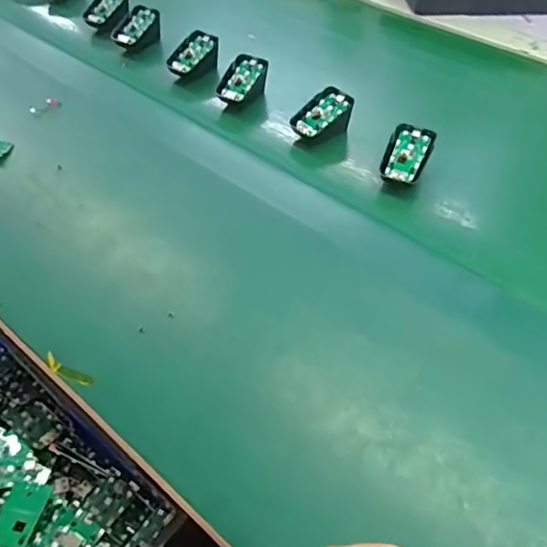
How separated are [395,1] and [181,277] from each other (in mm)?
640

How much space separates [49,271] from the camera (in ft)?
1.562

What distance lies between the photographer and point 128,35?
0.738m

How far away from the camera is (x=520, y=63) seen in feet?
2.701

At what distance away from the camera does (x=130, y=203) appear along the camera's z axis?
1.762 feet

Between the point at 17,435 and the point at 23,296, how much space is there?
131mm

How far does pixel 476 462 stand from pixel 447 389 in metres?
0.058

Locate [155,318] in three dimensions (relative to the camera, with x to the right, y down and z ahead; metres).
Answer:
(-0.098, 0.038, 0.453)

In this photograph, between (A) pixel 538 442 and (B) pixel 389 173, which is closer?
(A) pixel 538 442

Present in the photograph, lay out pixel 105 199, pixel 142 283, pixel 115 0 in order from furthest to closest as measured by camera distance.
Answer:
pixel 115 0
pixel 105 199
pixel 142 283

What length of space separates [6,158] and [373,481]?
50.5 cm

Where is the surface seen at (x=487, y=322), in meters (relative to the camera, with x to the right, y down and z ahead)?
(0.177, 0.041, 0.450)

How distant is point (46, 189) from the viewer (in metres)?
0.555

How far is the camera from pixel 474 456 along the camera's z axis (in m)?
0.371

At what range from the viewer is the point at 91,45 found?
796 mm

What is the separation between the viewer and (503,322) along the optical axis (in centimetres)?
44.9

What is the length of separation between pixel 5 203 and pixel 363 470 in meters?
0.416

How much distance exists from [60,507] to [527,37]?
2.680 ft

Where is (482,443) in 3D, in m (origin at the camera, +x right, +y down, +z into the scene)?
(0.146, 0.119, 0.378)

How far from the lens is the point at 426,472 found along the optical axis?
1.207 feet

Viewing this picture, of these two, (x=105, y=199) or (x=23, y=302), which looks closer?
(x=23, y=302)

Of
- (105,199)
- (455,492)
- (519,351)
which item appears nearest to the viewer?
(455,492)

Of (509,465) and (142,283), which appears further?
(142,283)
